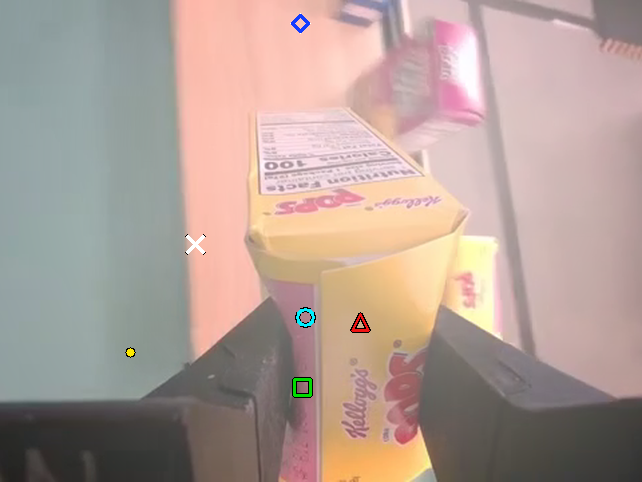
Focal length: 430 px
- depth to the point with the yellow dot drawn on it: 34.0 centimeters.
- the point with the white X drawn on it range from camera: 32.9 centimeters.
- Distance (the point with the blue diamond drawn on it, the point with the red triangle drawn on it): 37.6 centimeters.
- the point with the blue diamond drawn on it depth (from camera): 38.7 centimeters.
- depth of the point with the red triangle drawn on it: 7.7 centimeters.
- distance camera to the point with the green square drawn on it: 8.4 centimeters.
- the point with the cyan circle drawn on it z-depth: 7.7 centimeters.
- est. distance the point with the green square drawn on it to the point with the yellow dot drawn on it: 30.1 centimeters.
